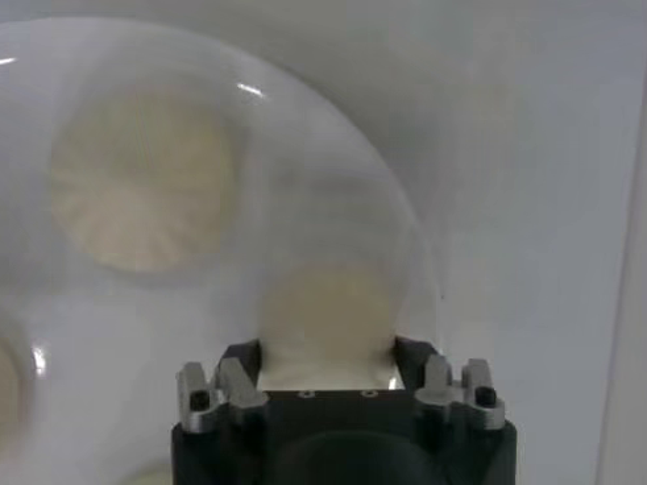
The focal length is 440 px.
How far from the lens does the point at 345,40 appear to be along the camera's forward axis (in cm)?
23.7

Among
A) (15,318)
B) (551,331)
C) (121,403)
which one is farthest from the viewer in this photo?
(551,331)

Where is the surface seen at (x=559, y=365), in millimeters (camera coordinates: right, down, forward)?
(157, 82, 291)

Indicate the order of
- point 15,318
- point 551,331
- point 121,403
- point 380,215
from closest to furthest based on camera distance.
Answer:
point 15,318
point 121,403
point 380,215
point 551,331

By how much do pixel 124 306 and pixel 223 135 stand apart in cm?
9.6

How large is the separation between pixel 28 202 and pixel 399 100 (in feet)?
0.640

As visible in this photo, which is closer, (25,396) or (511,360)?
(25,396)

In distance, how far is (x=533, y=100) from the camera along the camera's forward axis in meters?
0.276

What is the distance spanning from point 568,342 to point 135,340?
27.0cm

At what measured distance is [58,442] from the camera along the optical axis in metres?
0.197

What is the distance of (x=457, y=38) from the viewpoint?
0.846 ft

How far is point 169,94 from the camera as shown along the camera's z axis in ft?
0.649

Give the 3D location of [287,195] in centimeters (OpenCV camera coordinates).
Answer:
(-2.0, -2.6, 24.0)

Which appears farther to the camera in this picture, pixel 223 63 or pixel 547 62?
pixel 547 62

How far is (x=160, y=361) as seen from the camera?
0.778 feet

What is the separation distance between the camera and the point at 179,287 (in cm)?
21.6

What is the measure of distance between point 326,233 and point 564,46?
0.196 meters

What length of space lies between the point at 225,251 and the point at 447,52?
17.1cm

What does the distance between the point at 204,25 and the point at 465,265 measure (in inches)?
7.67

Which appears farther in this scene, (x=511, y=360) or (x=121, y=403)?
(x=511, y=360)

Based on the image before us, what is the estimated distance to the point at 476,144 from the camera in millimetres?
264

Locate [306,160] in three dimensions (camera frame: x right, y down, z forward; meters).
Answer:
(-0.009, -0.042, 0.222)

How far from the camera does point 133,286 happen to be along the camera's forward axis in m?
0.206
